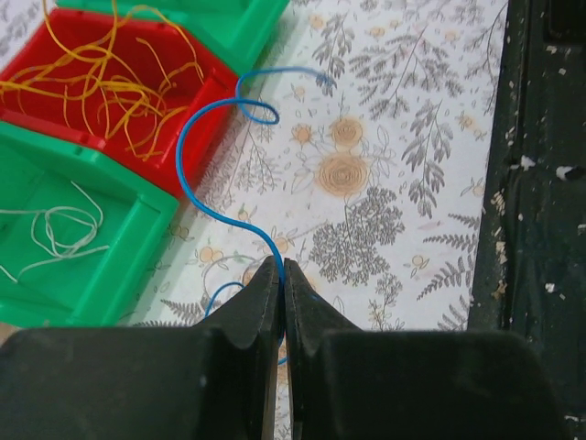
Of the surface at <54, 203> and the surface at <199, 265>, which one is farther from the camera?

From the camera's viewpoint, the farther of the surface at <199, 265> and the surface at <54, 203> is the surface at <54, 203>.

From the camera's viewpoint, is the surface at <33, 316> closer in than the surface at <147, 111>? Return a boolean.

True

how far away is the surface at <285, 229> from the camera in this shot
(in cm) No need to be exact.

Relative to the camera, the surface at <285, 229> sits at a depth of 29 cm.

